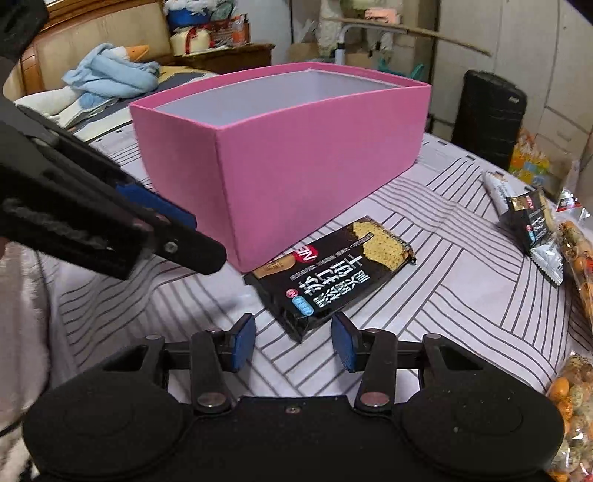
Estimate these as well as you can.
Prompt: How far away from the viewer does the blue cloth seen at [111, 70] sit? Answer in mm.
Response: Around 606 mm

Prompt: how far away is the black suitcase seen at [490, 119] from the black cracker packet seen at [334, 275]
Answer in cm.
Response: Around 145.4 cm

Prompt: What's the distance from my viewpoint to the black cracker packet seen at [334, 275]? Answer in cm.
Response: Around 17.7 cm

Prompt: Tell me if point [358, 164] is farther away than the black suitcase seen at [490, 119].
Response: Nope

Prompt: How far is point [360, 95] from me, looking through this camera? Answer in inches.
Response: Around 6.9 in

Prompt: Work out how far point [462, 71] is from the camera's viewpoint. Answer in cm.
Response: Around 106.5 cm

